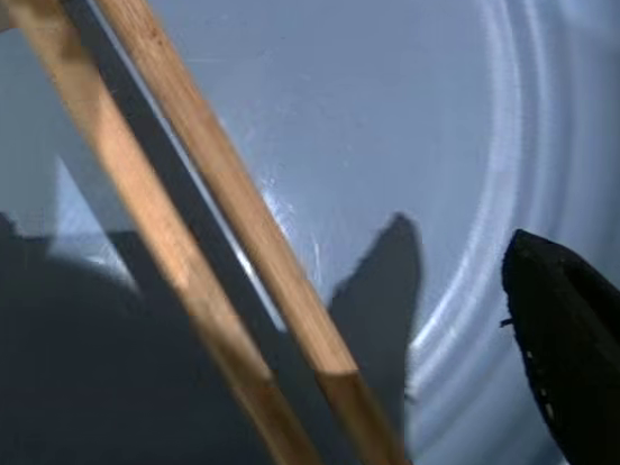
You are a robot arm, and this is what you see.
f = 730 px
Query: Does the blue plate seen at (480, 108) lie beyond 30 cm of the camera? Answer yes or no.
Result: no
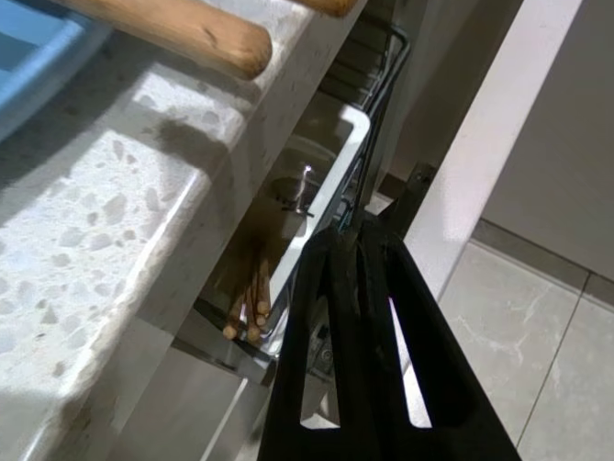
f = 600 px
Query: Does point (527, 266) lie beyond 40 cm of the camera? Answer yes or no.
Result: yes
